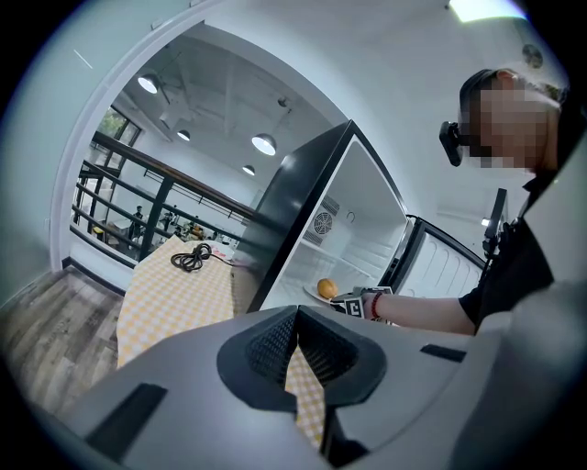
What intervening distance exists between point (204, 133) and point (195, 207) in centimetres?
284.2

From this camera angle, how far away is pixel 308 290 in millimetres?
472

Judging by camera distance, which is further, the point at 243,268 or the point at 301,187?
the point at 243,268

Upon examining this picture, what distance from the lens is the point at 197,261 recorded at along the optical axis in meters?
0.370

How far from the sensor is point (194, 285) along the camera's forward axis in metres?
0.287

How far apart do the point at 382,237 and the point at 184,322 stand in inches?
23.59

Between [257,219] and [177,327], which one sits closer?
[177,327]

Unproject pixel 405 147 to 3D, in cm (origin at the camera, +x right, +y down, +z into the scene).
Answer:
(155.5, -124.5, 142.4)

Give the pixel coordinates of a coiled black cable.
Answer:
(192,259)

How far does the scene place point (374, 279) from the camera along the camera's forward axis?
423mm

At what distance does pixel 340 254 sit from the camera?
56.9cm

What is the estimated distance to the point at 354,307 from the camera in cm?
28.4

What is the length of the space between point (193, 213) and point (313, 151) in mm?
6173

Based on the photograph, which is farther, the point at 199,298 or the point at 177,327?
the point at 199,298

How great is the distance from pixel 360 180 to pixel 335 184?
0.093m

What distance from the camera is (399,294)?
362mm

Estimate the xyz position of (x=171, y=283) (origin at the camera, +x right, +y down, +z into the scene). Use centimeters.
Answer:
(-27.7, 10.6, 24.0)

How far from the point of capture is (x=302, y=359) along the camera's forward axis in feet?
0.782
